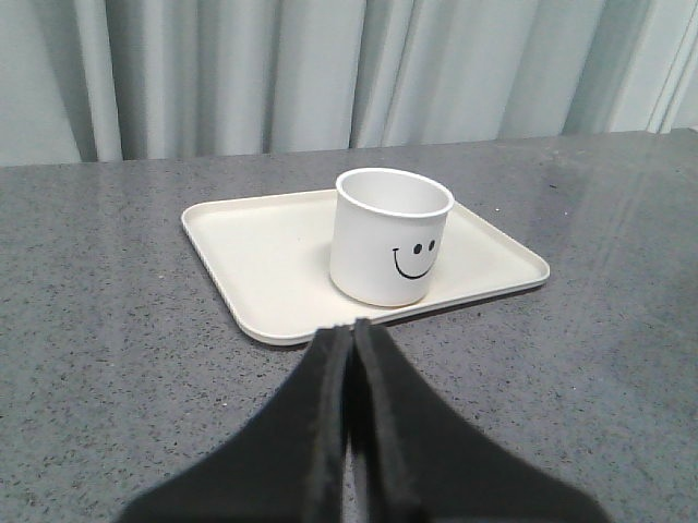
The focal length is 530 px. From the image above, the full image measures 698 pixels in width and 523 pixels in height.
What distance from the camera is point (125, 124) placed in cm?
63.0

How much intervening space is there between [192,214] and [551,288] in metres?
0.343

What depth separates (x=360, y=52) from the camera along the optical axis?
2.407 feet

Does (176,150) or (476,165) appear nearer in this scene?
(176,150)

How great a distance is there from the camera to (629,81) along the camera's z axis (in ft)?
3.382

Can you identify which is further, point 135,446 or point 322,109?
point 322,109

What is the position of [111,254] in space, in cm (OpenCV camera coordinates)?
(-19.6, 1.4, 44.4)

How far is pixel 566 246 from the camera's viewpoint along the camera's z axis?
1.898ft

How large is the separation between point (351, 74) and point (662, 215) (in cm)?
44.7

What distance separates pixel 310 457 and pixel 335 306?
351mm

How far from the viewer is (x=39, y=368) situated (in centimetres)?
32.4

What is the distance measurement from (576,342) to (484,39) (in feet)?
1.802

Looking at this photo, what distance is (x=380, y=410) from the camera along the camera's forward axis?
8.2cm

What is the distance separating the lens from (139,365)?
1.105 ft

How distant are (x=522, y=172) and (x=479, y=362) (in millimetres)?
463

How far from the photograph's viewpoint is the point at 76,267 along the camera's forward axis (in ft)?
1.378

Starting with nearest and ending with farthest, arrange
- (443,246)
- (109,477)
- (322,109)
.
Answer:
(109,477) → (443,246) → (322,109)

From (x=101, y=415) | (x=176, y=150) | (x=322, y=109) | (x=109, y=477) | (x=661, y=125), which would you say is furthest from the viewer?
(x=661, y=125)

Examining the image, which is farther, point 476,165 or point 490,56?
point 490,56

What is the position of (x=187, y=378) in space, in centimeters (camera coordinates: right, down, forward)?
(-10.1, 8.8, 33.3)

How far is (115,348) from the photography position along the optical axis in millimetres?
347

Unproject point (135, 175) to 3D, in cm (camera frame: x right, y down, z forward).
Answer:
(-23.3, -6.7, 58.6)

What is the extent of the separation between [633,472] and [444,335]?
0.480 ft
